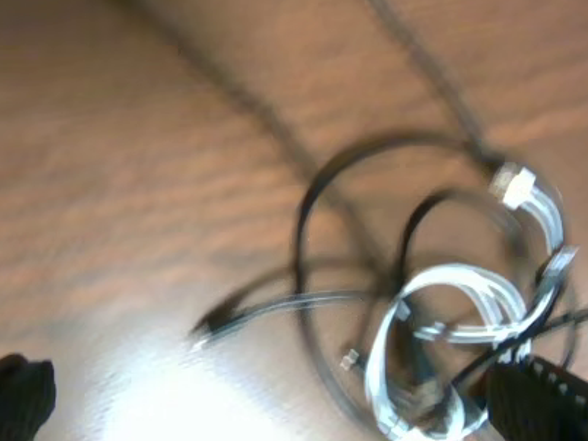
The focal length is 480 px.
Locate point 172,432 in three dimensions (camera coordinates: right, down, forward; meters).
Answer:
(-0.060, 0.104, 0.231)

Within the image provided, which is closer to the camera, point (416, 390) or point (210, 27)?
point (210, 27)

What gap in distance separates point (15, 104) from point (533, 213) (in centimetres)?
30.9

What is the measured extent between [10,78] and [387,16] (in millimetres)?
197

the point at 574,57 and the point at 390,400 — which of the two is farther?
the point at 574,57

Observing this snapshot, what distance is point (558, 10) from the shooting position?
1.061 ft

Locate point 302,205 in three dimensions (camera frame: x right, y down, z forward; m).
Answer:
(0.004, -0.008, 0.254)

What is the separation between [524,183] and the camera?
313mm

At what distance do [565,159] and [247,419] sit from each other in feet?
0.88

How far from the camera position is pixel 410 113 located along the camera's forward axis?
0.916ft

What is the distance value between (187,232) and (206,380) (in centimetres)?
7.5

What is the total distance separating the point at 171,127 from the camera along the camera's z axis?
0.738ft

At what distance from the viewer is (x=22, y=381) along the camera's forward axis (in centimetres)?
8.8

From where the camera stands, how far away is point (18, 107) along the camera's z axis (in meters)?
0.20

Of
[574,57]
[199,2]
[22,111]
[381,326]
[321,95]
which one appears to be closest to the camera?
[22,111]

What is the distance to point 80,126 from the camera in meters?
0.21

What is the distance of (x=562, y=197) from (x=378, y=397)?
18.8 cm

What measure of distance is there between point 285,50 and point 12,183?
0.478ft

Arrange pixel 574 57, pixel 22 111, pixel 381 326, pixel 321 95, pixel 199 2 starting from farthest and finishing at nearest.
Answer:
pixel 574 57 > pixel 381 326 > pixel 321 95 > pixel 199 2 > pixel 22 111

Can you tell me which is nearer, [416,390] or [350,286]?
[350,286]

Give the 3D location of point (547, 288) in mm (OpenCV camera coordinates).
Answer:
(169, 45, 321)

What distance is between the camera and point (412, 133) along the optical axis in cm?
28.0

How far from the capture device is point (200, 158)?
0.23m
